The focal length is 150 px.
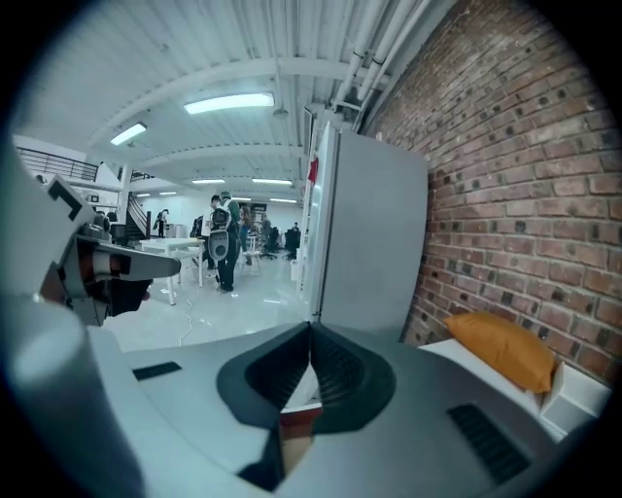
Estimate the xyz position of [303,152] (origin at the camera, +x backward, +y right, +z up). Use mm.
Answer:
(-2816, -210, 2132)

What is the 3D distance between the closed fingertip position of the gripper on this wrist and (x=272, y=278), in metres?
3.03

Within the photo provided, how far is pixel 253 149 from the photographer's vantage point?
2701 mm

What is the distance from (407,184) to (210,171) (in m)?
4.86

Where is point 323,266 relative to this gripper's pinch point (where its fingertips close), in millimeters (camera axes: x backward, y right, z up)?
(-481, 46, -7)

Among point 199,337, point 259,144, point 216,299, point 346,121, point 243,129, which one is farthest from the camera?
point 259,144

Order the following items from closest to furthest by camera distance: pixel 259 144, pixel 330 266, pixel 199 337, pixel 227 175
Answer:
pixel 330 266
pixel 199 337
pixel 259 144
pixel 227 175

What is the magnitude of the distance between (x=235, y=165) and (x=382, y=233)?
13.754ft

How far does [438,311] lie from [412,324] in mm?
207

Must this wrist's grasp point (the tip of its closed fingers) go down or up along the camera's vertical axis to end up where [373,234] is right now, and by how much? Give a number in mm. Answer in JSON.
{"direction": "up", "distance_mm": 123}

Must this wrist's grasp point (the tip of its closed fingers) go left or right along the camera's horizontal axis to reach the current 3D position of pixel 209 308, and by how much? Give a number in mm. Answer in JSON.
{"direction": "left", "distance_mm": 1289}

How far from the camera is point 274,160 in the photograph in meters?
3.14

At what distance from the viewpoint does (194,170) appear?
127.71 inches

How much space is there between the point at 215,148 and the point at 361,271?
3982 millimetres

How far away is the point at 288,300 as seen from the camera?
213.8cm

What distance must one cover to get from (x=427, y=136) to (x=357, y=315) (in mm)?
1106

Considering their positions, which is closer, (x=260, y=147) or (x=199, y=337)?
(x=199, y=337)

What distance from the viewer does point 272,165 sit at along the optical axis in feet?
11.12

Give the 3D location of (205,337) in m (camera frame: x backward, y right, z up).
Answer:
(-1.075, -1.008, -0.811)

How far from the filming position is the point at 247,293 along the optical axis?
2.16 meters

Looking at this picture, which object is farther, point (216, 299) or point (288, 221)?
point (288, 221)

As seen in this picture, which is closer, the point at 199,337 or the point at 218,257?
the point at 199,337

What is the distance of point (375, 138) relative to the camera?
132.1cm

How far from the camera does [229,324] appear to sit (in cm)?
136.6

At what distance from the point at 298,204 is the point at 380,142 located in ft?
11.07

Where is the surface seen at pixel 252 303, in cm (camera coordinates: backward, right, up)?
(-188.0, -84.4, -72.7)

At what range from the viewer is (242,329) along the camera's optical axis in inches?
52.55
